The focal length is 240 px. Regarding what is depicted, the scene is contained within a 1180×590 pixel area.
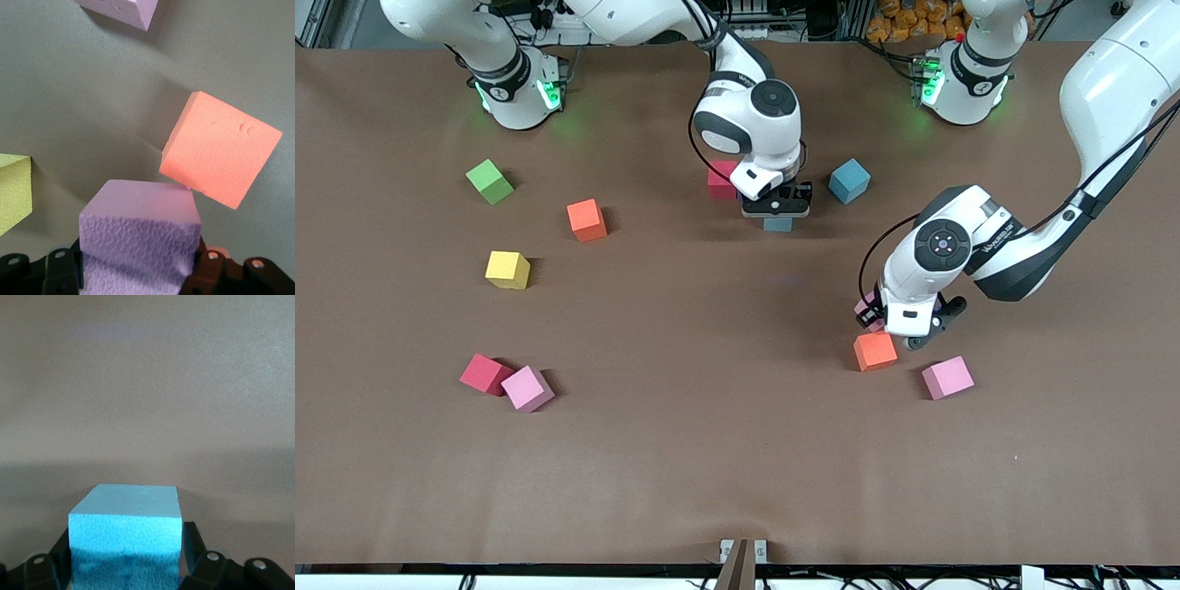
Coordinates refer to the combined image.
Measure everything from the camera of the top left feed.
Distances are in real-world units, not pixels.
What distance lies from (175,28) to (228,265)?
179 millimetres

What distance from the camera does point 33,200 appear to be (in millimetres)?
245

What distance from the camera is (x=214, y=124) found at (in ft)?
0.486

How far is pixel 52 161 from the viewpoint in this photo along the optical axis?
0.767 feet

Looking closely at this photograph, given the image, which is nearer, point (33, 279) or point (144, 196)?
point (33, 279)

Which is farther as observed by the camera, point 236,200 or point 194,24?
point 194,24

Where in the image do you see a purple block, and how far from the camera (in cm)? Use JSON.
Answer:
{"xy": [139, 236], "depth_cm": 12.2}

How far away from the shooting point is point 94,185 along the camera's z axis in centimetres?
23.4

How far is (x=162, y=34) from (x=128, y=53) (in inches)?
1.29

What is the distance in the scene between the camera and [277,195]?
215 millimetres

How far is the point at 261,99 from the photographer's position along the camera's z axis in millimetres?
200

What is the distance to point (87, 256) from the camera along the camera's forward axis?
125 mm

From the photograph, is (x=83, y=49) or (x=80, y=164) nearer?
(x=83, y=49)

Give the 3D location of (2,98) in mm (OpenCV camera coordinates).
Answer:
(-135, -46, 227)

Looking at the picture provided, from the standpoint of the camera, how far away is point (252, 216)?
0.728 ft

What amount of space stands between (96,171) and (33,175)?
6.3cm

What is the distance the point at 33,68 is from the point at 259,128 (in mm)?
195

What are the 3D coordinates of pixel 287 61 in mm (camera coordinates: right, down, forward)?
(116, -71, 192)
